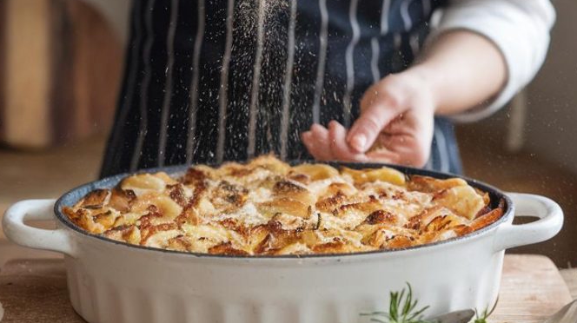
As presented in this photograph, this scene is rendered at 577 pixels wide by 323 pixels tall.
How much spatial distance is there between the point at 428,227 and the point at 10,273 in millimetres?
466

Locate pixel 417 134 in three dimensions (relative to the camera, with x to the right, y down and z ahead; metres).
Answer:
(0.16, -0.03, 1.27)

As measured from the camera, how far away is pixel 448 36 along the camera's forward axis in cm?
143

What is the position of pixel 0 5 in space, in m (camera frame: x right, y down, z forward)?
(-0.74, -0.40, 2.56)

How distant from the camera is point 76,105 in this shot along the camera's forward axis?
260cm

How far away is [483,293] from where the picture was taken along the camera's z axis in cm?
94

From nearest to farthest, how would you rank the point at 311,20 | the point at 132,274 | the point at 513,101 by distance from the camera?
the point at 132,274
the point at 311,20
the point at 513,101

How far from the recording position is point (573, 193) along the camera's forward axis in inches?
86.3

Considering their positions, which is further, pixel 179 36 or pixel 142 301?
pixel 179 36

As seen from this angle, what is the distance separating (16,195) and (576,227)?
4.08 feet

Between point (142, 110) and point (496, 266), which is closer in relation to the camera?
point (496, 266)

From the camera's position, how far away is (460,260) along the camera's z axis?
0.88 meters

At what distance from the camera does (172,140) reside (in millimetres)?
1452

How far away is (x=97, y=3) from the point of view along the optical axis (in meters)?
2.67

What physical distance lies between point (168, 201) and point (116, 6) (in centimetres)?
175

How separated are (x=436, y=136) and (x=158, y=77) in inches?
16.2

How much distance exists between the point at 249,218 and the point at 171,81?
0.48m

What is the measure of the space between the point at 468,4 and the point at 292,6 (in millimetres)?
278

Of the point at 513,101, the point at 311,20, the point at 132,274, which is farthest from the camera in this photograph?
the point at 513,101

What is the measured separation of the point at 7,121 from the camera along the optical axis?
100 inches

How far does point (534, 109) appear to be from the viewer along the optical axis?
228cm

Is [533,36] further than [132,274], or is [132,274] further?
[533,36]

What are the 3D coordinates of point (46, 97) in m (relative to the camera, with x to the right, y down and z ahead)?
(-0.62, -0.16, 2.57)
